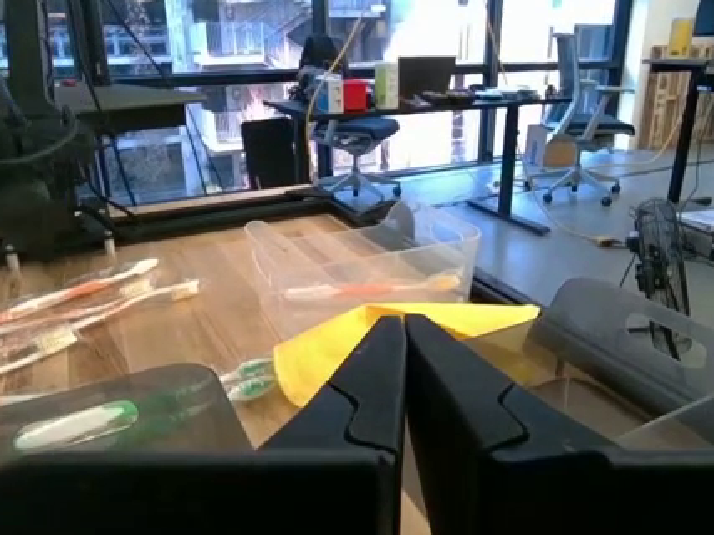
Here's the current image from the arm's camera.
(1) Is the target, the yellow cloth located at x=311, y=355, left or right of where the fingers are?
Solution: left
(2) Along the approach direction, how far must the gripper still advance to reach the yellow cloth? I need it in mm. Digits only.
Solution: 238
